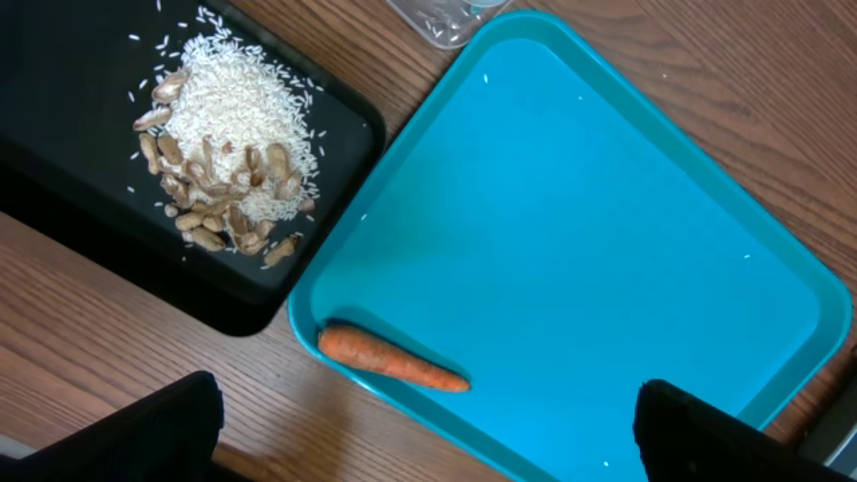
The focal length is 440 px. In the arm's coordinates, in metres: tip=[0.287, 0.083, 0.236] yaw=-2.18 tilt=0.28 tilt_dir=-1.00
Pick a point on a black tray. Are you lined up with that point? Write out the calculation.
Black tray: at (72, 60)
Spot straight below the gripper: (394, 224)
Offset right in the image ≈ -0.210 m
Offset up in the image ≈ 0.110 m
Image right, in the arm's axes = (cos(yaw), sin(yaw)) = (cos(-2.18), sin(-2.18)) = (-0.572, -0.820)
Image up, in the arm's axes = (-sin(yaw), cos(yaw)) = (0.820, -0.572)
Move = offset right * image right + offset up * image up = -0.210 * (-0.572, -0.820) + 0.110 * (0.820, -0.572) = (0.210, 0.109) m
New position = tip + move = (0.287, 0.083) + (0.210, 0.109) = (0.497, 0.192) m
Length of the move = sqrt(0.210^2 + 0.109^2) = 0.237 m
Lined up (within 0.02 m)? 0.237 >= 0.02, so no
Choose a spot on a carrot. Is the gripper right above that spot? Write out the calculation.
Carrot: at (350, 346)
Spot straight below the gripper: (394, 224)
Offset right in the image ≈ -0.033 m
Offset up in the image ≈ -0.085 m
Image right, in the arm's axes = (cos(yaw), sin(yaw)) = (cos(-2.18), sin(-2.18)) = (-0.572, -0.820)
Image up, in the arm's axes = (-sin(yaw), cos(yaw)) = (0.820, -0.572)
Move = offset right * image right + offset up * image up = -0.033 * (-0.572, -0.820) + (-0.085) * (0.820, -0.572) = (-0.051, 0.076) m
New position = tip + move = (0.287, 0.083) + (-0.051, 0.076) = (0.236, 0.159) m
Length of the move = sqrt((-0.051)^2 + 0.076^2) = 0.092 m
Lined up (within 0.02 m)? 0.092 >= 0.02, so no
